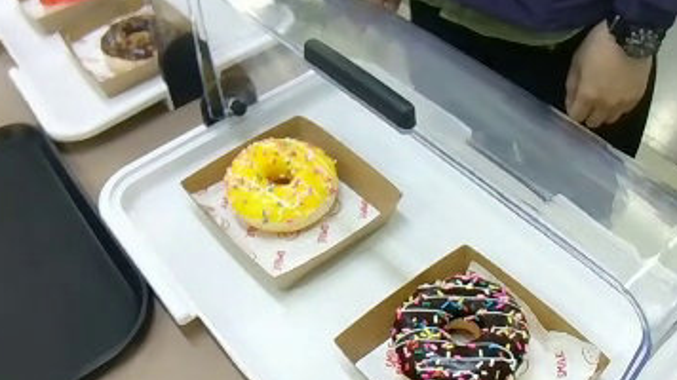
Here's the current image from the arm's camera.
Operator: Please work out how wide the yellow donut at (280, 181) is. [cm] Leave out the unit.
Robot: 9.4
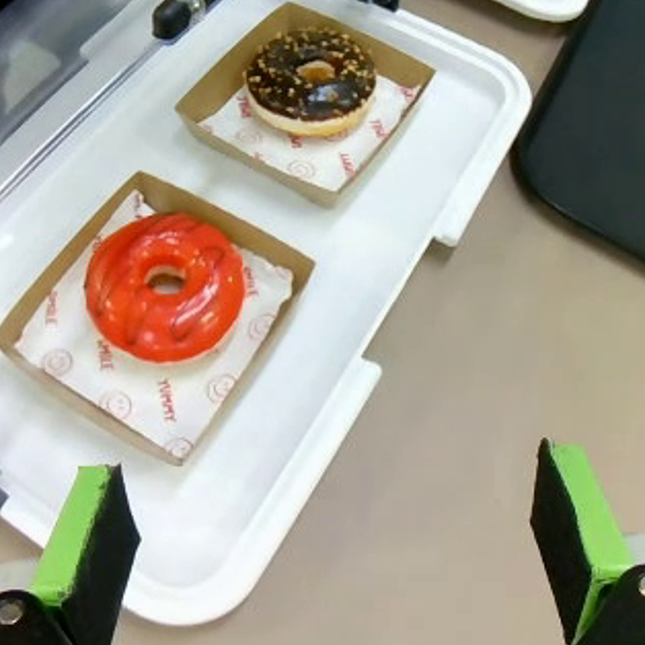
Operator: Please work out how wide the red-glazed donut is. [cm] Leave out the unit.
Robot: 9.1
